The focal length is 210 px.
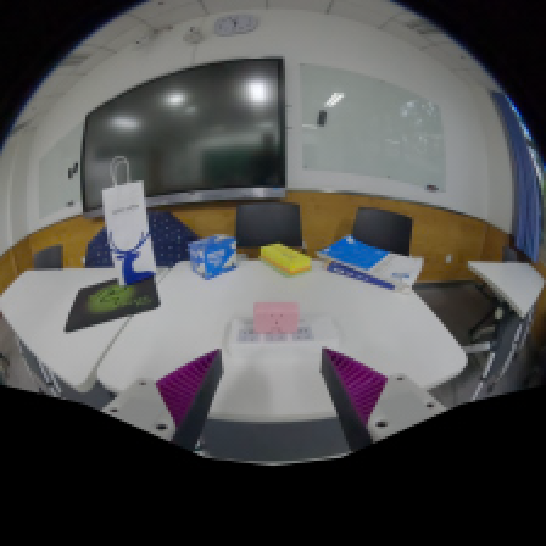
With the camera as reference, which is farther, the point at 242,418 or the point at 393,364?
the point at 393,364

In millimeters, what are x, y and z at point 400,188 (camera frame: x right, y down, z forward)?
(1132, -738, 1534)

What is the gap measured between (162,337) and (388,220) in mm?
1457

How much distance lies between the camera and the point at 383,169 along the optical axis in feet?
4.769

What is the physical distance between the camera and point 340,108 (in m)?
1.216

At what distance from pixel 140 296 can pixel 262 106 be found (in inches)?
55.10

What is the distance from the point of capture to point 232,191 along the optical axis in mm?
1417

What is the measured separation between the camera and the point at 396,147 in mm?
1347

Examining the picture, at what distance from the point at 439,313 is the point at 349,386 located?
219.9 centimetres

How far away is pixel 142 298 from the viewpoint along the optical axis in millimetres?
465

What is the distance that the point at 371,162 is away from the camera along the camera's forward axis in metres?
1.429

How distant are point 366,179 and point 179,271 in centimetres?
157.5

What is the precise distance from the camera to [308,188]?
154.1 cm

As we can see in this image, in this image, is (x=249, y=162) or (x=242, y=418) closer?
(x=242, y=418)

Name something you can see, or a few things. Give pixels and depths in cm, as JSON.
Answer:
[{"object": "dark green tray", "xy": [110, 301], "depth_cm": 43.9}, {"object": "white table", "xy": [188, 315], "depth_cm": 42.1}, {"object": "blue flat box", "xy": [366, 259], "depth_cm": 62.5}, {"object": "large wall screen", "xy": [208, 123], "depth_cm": 116.9}, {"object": "white paper bag", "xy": [123, 220], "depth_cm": 46.1}]

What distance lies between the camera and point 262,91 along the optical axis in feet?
3.508

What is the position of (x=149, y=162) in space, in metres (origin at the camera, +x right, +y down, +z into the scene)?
(-0.943, -0.842, 1.263)

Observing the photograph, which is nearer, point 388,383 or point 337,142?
point 388,383
